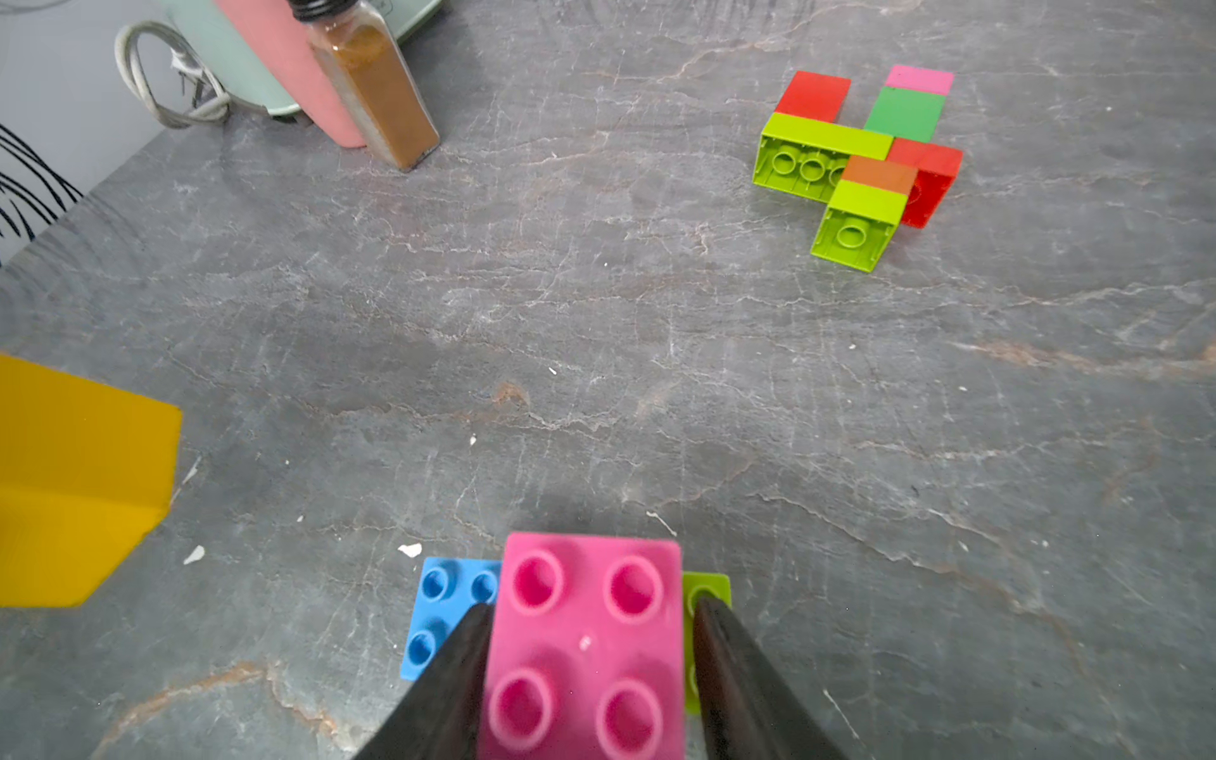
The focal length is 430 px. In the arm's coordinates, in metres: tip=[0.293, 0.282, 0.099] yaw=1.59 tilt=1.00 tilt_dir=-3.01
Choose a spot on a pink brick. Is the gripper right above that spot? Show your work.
Pink brick: pixel (587, 644)
Spot straight below the gripper: (598, 620)
Gap right in the image ≈ 0.003 m
Gap up in the image ≈ -0.004 m
Image right, in the arm's axes = (cos(yaw), sin(yaw)) = (cos(1.59), sin(1.59)) = (-0.019, 1.000)
Image up, in the arm's axes = (-sin(yaw), cos(yaw)) = (-1.000, -0.019)
Move = gap right × image right + gap up × image up = 0.003 × (-0.019, 1.000) + (-0.004) × (-1.000, -0.019) = (0.004, 0.003) m
Goal = tip + move = (0.293, 0.282) + (0.004, 0.003) = (0.297, 0.285) m
Distance to move = √(0.004² + 0.003²) = 0.005 m
Lined up (within 0.02 m)? 0.005 < 0.02, so yes
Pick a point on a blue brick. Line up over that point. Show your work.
Blue brick: pixel (438, 612)
Spot straight below the gripper: (598, 620)
Gap right in the image ≈ -0.052 m
Gap up in the image ≈ 0.003 m
Image right, in the arm's axes = (cos(yaw), sin(yaw)) = (cos(1.59), sin(1.59)) = (-0.019, 1.000)
Image up, in the arm's axes = (-sin(yaw), cos(yaw)) = (-1.000, -0.019)
Move = gap right × image right + gap up × image up = -0.052 × (-0.019, 1.000) + 0.003 × (-1.000, -0.019) = (-0.002, -0.052) m
Goal = tip + move = (0.293, 0.282) + (-0.002, -0.052) = (0.291, 0.230) m
Distance to move = √((-0.002)² + (-0.052)²) = 0.052 m
Lined up before moving (within 0.02 m)? 0.052 ≥ 0.02, so no
